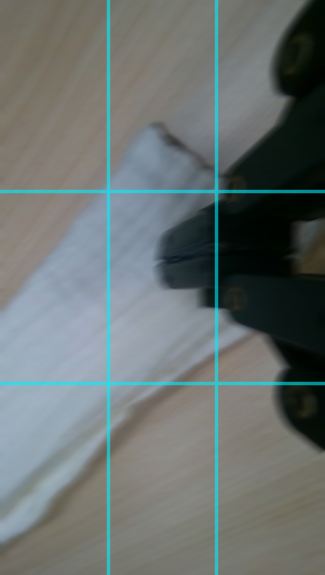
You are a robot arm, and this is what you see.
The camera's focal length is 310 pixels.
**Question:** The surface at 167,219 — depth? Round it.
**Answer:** 0.10 m

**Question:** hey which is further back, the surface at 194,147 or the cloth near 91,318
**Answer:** the cloth near 91,318

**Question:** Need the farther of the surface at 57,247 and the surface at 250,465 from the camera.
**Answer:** the surface at 57,247

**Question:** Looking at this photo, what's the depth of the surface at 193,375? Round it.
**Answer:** 0.12 m

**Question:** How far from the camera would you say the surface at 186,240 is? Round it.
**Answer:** 0.08 m

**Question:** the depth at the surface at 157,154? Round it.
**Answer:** 0.10 m

